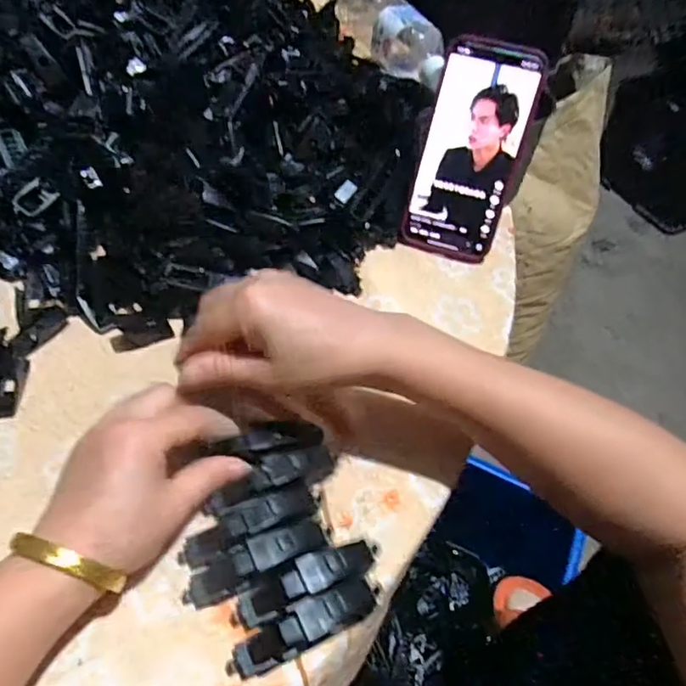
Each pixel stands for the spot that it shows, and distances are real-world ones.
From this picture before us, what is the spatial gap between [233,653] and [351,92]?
1.423 feet

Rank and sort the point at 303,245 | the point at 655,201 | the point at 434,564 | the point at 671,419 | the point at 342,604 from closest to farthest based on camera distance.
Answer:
the point at 342,604 < the point at 303,245 < the point at 434,564 < the point at 671,419 < the point at 655,201

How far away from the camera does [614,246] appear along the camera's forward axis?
1422 millimetres

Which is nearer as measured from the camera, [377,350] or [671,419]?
[377,350]

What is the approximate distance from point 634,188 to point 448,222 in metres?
1.370

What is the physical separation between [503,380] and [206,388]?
0.164 m

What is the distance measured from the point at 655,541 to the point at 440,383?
0.135 metres

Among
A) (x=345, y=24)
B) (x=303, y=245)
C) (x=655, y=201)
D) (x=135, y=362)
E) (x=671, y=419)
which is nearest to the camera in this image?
(x=135, y=362)

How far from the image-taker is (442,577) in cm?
100.5

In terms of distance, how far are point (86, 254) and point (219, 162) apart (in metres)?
0.129

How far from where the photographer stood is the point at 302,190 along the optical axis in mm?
443

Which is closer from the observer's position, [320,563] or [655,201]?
[320,563]

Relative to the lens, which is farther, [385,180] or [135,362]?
[385,180]

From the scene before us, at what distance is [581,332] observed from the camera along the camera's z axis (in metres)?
1.424

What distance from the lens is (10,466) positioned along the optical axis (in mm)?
328

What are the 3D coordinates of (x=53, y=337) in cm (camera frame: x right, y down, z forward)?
(-19.8, -0.4, 38.4)

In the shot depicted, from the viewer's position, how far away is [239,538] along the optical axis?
304 millimetres

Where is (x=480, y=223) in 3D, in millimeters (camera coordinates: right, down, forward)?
(112, -96, 454)

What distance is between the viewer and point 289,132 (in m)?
0.496

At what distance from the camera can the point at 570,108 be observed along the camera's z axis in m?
0.877

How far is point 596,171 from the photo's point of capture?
36.42 inches

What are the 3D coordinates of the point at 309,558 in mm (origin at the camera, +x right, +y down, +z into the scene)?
(-17, 112, 293)

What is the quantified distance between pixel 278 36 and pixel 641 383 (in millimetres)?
1234
